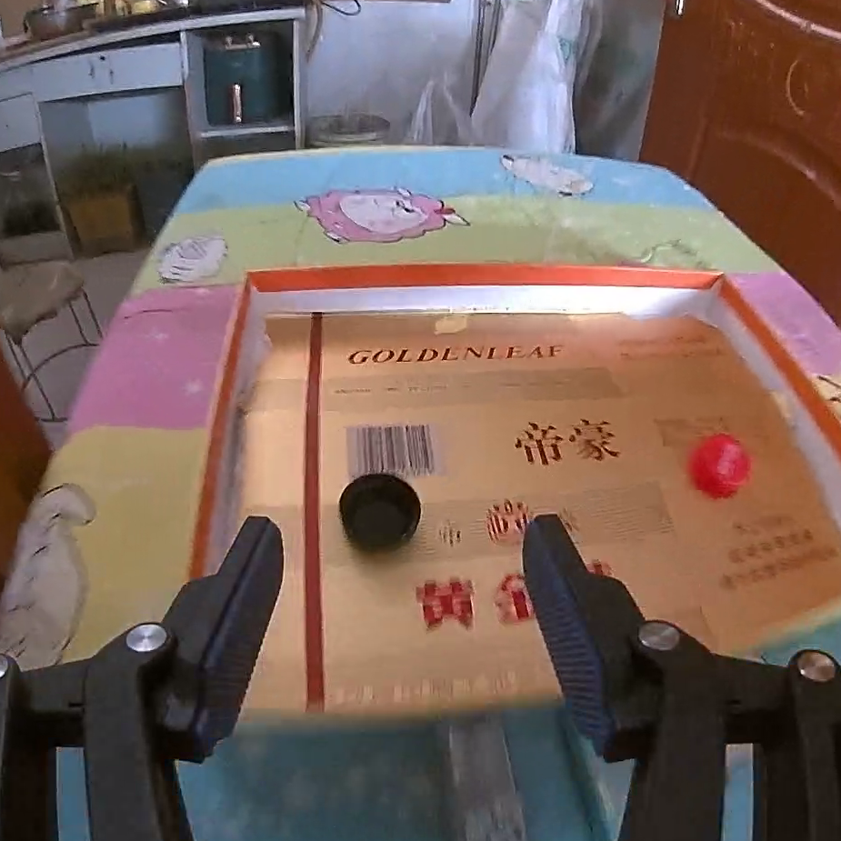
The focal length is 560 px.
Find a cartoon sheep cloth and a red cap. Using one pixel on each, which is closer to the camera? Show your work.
Cartoon sheep cloth: at (376, 213), depth ≈ 43.1 cm
Red cap: at (719, 465), depth ≈ 21.9 cm
Compare the depths: 21.9 < 43.1
Closer: red cap
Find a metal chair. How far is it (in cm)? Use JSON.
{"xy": [40, 304], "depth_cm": 97.6}
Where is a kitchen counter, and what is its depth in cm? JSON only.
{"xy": [122, 40], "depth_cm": 121.1}
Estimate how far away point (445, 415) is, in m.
0.252
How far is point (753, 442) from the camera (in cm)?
24.6
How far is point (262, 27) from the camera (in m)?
1.341
